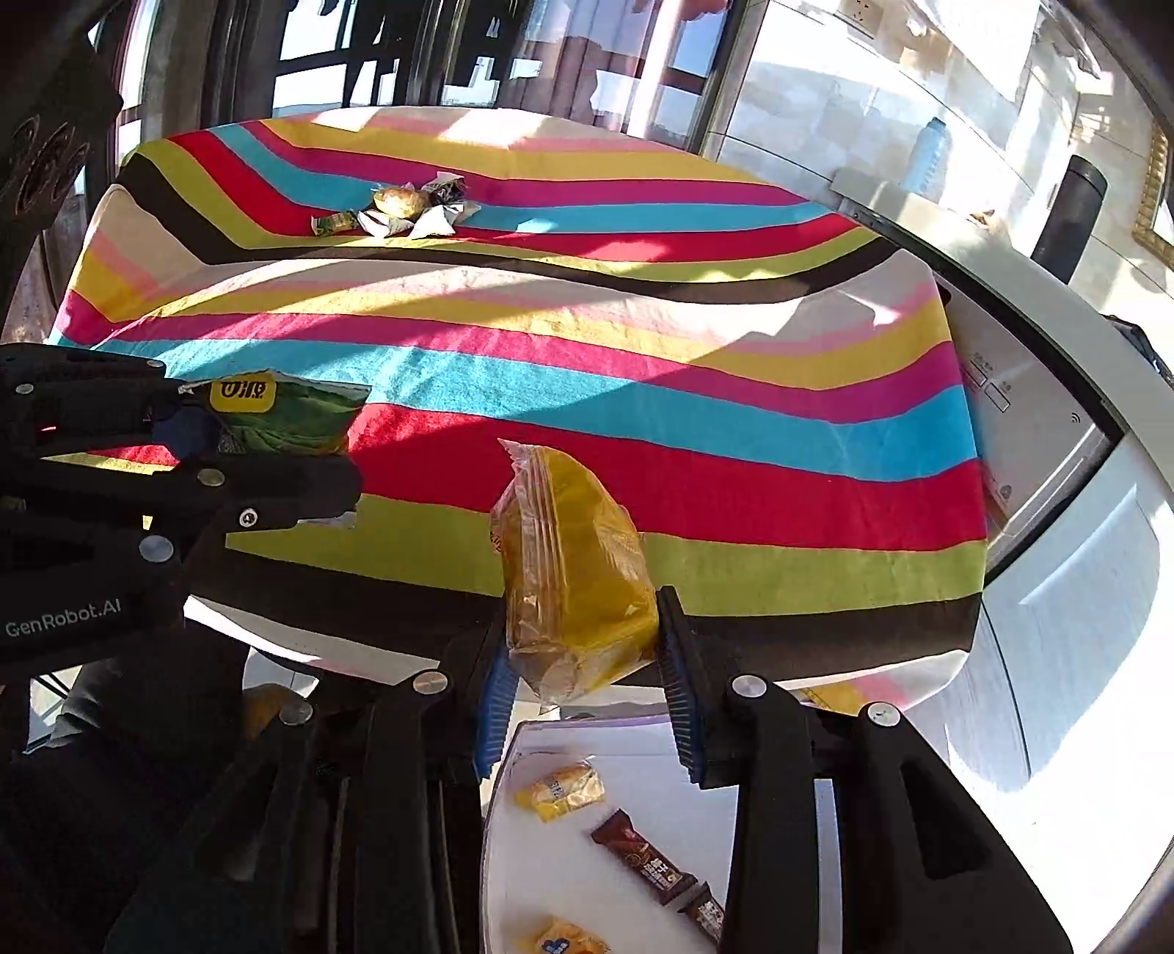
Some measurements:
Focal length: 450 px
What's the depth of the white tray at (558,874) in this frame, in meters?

0.249 m

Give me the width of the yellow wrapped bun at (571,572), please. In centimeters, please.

3.8 cm

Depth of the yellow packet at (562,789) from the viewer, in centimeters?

28.0 cm

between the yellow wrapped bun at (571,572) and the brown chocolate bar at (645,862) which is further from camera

The brown chocolate bar

